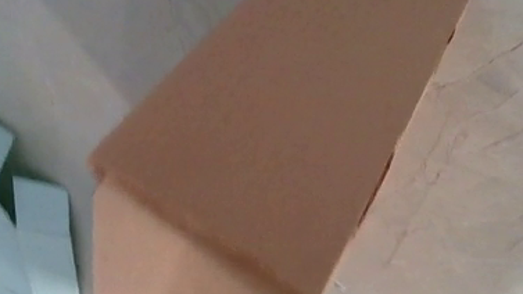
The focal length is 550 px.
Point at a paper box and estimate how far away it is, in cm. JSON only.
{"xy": [242, 176], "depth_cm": 8.8}
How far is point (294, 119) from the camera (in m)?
0.096
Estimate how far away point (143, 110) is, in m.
0.092
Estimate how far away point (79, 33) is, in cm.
22.8
